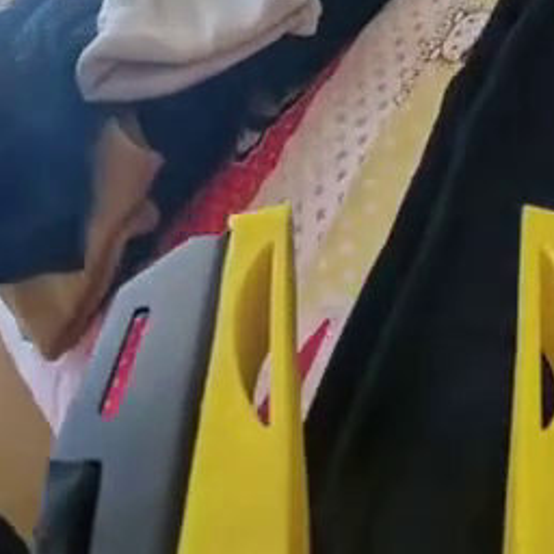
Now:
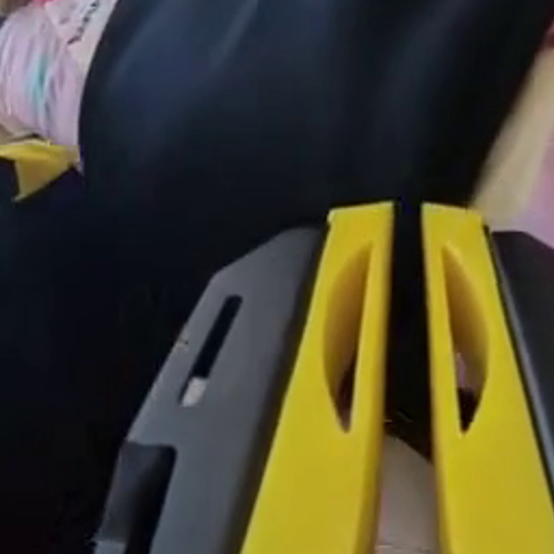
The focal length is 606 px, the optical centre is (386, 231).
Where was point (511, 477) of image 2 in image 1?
moved
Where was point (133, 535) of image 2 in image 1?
on the gripper
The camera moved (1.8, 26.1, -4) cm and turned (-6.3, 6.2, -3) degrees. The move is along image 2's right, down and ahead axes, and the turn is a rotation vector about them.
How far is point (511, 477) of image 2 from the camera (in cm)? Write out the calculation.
In image 1: it moved, so can't triangulate
Depth by eye ≈ 7.0 cm
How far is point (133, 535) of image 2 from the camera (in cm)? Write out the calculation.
In image 1: it moves with the camera, so can't triangulate
Depth by eye ≈ 6.4 cm
